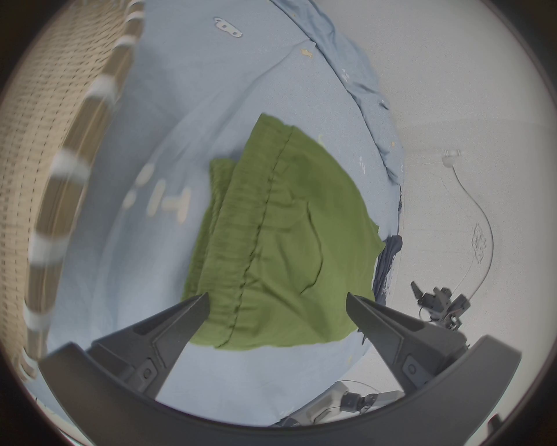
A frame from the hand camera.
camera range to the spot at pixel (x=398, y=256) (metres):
0.78
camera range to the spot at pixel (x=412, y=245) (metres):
0.74
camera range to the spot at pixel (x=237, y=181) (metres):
0.11
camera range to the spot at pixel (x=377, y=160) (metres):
0.49
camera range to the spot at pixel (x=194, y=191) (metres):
0.11
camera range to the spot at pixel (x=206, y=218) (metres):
0.11
